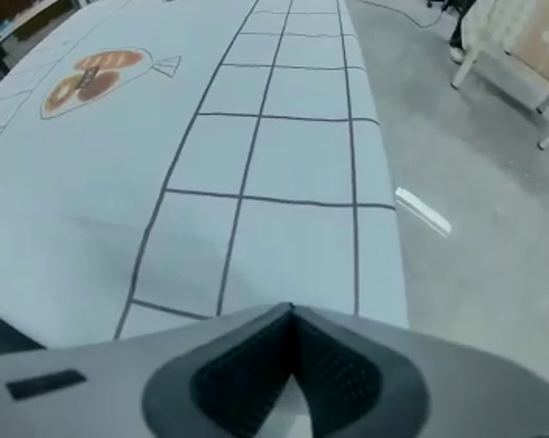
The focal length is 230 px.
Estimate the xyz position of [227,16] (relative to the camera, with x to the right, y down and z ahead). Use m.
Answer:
(-0.068, -0.263, 0.240)

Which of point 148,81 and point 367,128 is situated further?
point 148,81

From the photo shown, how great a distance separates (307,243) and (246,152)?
73 millimetres

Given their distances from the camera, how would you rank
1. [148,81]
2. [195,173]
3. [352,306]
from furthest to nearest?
[148,81] → [195,173] → [352,306]

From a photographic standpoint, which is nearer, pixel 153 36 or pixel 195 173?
pixel 195 173

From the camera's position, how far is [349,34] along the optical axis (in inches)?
8.08

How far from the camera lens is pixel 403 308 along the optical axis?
11.9cm

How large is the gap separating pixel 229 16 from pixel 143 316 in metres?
0.340

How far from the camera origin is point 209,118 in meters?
0.168

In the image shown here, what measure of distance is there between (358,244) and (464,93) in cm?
171.4

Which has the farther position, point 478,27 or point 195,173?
point 478,27

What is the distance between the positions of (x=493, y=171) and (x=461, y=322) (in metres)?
0.787

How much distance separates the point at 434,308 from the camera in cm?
70.7

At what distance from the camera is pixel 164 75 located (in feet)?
0.645

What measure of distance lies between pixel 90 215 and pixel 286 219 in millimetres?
137

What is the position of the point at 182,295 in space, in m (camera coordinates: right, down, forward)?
(-0.054, 0.045, 0.132)

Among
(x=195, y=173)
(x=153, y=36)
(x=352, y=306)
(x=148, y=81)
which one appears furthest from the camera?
(x=153, y=36)

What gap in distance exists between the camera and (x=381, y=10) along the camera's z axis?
1550mm

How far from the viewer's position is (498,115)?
102.3cm

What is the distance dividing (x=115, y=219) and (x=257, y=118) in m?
0.122

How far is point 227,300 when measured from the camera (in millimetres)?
128

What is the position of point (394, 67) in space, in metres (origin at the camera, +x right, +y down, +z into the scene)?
(0.756, -0.963, 1.187)

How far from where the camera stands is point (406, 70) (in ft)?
3.856
